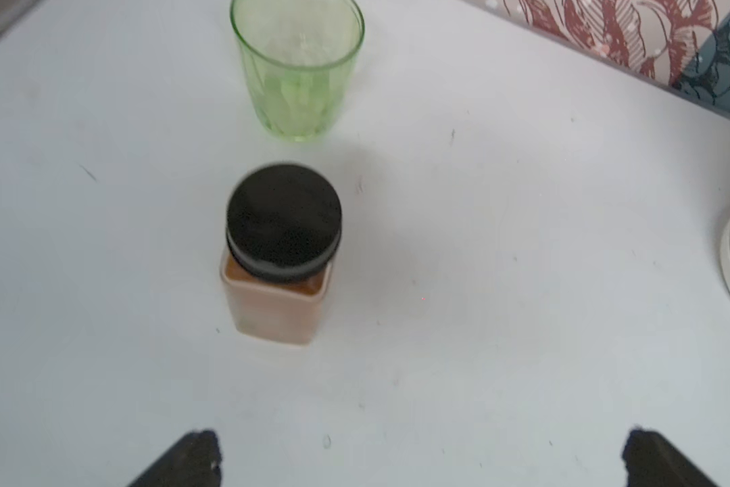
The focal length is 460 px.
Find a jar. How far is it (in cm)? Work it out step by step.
Position in the image: (284, 205)
Edges: (227, 246), (332, 258)
Apparent span = √((332 - 227)² + (258 - 246)²) = 106 px
True span ≈ 3.7 cm
Depth = focal length · true span / apparent span = 460 · 3.7 / 106 = 16.1 cm
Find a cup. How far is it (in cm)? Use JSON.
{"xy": [297, 19], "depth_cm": 29.2}
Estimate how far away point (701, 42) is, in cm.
45.3
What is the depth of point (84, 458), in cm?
20.4
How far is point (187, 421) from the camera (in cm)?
22.0
